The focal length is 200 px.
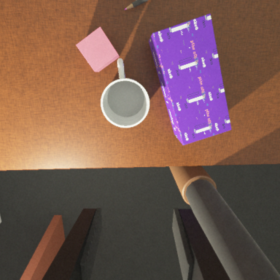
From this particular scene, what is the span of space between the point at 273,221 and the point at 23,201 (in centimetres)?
212.0

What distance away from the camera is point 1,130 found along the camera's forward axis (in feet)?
1.49

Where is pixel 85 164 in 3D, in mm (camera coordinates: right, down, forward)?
(-134, 59, 491)

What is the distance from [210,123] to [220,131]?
0.03m

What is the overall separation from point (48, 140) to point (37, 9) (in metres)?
0.26

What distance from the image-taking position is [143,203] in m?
1.65

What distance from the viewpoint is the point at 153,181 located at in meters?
1.59

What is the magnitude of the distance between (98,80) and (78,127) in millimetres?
115

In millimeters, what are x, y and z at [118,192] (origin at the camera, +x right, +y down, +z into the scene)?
(-171, 415, 1602)

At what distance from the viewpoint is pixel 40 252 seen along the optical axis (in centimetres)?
128.8

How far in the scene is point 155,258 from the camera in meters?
1.83

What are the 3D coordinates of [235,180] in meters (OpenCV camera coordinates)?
(0.782, 0.330, 1.627)

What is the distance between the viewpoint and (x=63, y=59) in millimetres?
417

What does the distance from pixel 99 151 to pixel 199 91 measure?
0.862 ft

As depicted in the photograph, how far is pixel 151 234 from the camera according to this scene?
1.75 m

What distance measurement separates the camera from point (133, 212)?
65.67 inches

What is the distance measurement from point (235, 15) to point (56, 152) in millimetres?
491

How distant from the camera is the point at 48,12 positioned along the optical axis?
0.39m
